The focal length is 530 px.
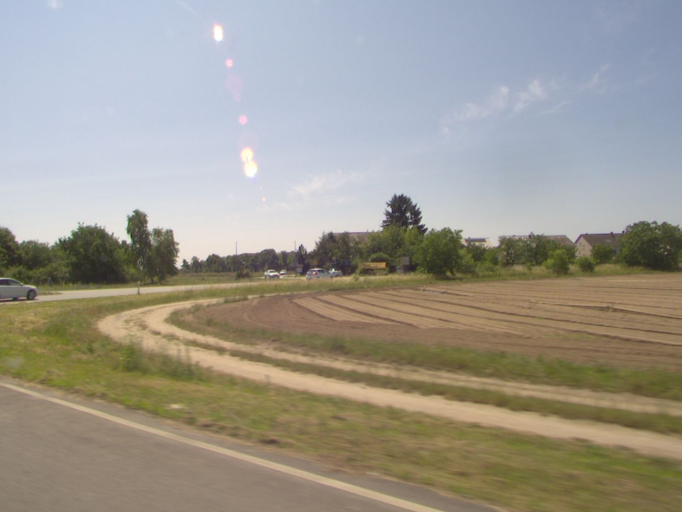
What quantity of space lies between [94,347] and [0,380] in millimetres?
5038

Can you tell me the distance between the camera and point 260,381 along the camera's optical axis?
9162 millimetres

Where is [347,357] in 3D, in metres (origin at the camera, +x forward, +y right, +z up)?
(11.81, 0.12, -2.18)

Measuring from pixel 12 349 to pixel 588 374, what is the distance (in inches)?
471

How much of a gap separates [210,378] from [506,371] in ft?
17.1

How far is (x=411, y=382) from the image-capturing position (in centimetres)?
866

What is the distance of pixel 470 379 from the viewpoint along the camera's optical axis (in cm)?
957

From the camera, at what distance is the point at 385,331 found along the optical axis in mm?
15381

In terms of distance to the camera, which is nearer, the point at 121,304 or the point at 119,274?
the point at 121,304

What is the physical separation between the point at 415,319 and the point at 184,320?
8675 millimetres

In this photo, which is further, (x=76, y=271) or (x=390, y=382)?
(x=76, y=271)

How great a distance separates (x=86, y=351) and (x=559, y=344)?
1138 centimetres

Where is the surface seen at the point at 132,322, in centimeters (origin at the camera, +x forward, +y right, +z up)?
(2095, -856, -259)

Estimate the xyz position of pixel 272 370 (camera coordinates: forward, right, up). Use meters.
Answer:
(10.31, -1.36, -2.16)

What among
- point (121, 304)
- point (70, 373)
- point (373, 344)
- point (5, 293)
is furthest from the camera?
point (5, 293)

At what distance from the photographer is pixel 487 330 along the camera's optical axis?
15653 millimetres

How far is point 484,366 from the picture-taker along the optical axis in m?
10.1

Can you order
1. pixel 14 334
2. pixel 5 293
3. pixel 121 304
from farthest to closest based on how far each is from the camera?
pixel 5 293, pixel 121 304, pixel 14 334

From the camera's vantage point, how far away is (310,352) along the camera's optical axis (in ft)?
40.5

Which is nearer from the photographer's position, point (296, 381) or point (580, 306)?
point (296, 381)

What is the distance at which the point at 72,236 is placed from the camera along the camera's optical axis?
72.4m

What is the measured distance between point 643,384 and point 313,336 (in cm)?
760

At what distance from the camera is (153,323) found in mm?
20347
